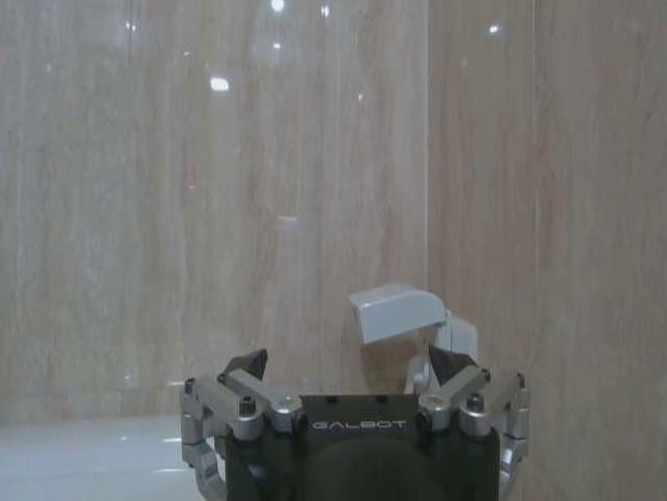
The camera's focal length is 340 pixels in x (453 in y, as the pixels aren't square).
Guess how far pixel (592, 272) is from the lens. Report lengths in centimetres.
Somewhere near 28 centimetres.

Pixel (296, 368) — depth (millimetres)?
497 millimetres from the camera.

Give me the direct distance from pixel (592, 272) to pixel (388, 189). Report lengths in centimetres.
Roughly 30 centimetres in a straight line.

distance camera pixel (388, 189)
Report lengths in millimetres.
Maybe 540 millimetres.

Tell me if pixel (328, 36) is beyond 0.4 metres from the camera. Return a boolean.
True

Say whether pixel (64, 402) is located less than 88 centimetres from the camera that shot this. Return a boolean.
True

